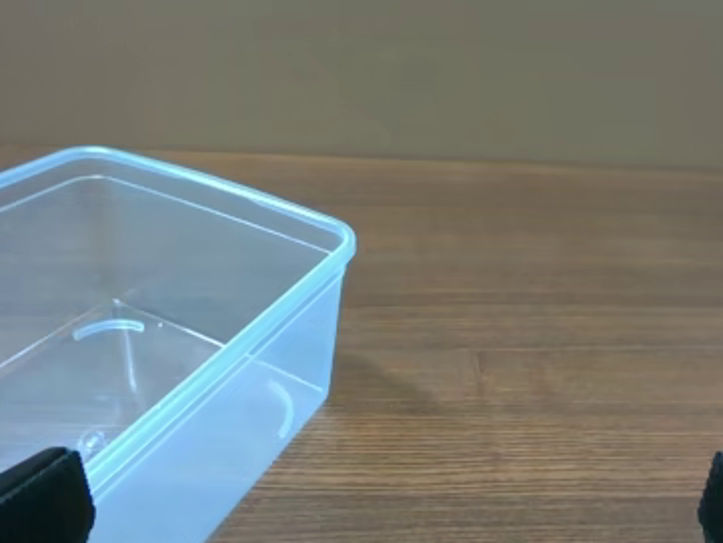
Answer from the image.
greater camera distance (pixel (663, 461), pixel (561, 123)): pixel (561, 123)
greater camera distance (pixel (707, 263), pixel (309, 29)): pixel (309, 29)
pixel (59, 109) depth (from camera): 60.3cm
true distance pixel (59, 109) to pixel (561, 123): 46.6cm
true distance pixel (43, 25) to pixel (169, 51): 10.6cm
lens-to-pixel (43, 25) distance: 56.3cm
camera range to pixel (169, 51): 57.3cm
